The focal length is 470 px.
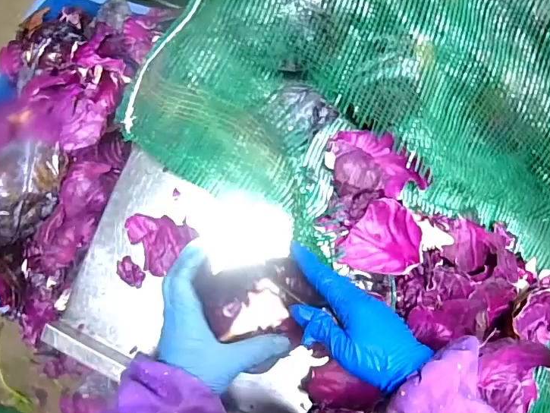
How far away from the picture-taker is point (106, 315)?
1.639 feet

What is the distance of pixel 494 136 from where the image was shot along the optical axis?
45.7 cm

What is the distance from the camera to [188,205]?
0.522 metres

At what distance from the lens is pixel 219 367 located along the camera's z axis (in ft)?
1.259

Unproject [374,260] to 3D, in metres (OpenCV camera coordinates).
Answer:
(0.108, 0.057, 0.495)

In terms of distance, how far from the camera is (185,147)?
1.598 feet

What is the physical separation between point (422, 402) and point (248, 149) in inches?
11.98

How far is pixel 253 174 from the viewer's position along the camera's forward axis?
502 mm

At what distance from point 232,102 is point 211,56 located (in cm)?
5.4

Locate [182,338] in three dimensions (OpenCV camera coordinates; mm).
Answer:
(-80, 114, 389)

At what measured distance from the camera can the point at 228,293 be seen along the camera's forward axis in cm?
41.1

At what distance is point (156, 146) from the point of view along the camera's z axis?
0.488m

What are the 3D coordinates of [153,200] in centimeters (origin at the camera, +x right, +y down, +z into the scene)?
(-13.8, -0.8, 52.0)

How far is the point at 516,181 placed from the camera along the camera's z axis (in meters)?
0.478
